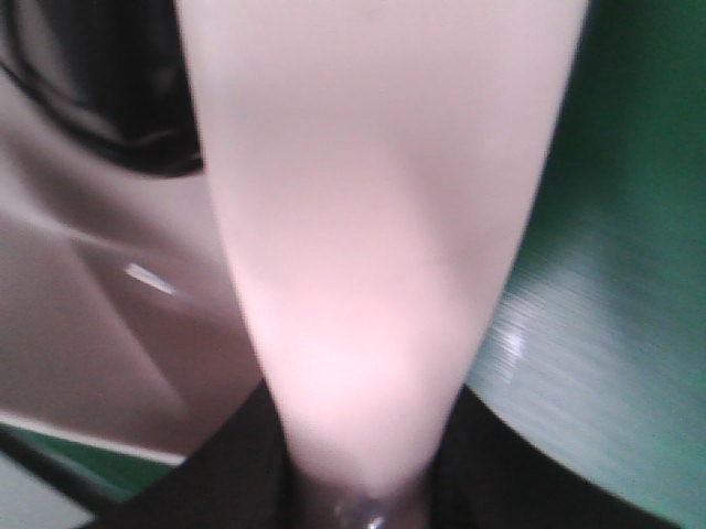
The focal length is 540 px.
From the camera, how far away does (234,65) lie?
0.070 m

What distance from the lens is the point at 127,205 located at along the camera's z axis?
153 mm

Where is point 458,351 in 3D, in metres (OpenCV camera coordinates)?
(0.017, 0.017, 0.088)

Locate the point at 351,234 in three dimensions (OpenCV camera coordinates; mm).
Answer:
(0, -2, 77)

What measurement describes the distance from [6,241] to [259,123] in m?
0.126

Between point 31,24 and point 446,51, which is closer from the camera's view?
point 446,51

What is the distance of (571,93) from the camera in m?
0.125

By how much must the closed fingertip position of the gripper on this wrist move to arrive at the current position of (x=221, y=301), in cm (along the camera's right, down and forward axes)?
(-3.9, -1.4, 4.1)

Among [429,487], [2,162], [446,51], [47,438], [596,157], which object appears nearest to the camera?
[446,51]

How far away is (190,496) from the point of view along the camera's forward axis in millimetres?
66

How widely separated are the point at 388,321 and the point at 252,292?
0.022 metres

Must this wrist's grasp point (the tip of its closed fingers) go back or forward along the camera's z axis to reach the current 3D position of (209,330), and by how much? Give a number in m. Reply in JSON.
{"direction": "forward", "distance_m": 0.046}

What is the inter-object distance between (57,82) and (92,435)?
0.094 metres

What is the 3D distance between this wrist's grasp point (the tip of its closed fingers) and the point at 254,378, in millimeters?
54

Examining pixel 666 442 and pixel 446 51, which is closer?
pixel 446 51

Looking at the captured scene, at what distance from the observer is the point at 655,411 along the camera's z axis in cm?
15.2

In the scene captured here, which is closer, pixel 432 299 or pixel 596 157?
pixel 432 299

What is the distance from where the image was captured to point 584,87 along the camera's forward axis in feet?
0.406

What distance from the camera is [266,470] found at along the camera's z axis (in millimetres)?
72

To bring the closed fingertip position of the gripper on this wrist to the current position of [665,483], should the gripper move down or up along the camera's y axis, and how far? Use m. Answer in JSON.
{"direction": "down", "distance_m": 0.038}

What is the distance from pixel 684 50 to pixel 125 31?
11.5 cm

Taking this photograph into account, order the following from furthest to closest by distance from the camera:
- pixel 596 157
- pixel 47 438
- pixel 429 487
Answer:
pixel 47 438, pixel 596 157, pixel 429 487

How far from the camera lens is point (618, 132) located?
126 mm

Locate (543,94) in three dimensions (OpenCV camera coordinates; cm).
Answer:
(2.8, -2.2, 8.1)

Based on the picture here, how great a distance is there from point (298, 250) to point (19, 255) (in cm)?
12.3

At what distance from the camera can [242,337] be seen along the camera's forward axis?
6.48 inches

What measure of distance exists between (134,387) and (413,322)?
0.115 meters
